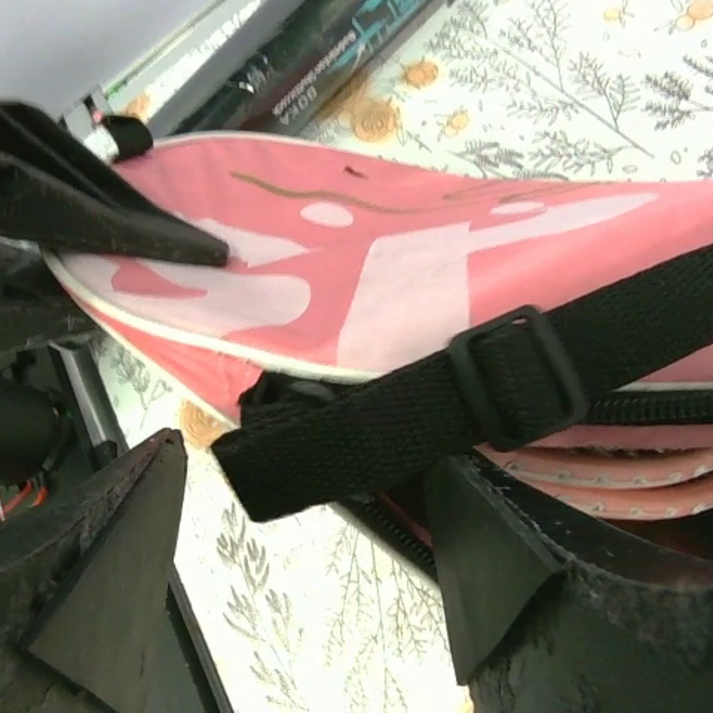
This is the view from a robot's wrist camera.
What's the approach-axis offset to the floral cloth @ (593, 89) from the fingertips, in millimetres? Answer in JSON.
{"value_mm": 249}

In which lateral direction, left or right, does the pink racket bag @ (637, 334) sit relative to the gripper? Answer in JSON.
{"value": "right"}

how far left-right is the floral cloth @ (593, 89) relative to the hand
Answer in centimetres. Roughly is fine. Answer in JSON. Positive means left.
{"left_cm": -15}

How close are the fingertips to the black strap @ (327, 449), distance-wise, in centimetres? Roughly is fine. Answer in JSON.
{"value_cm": 2}

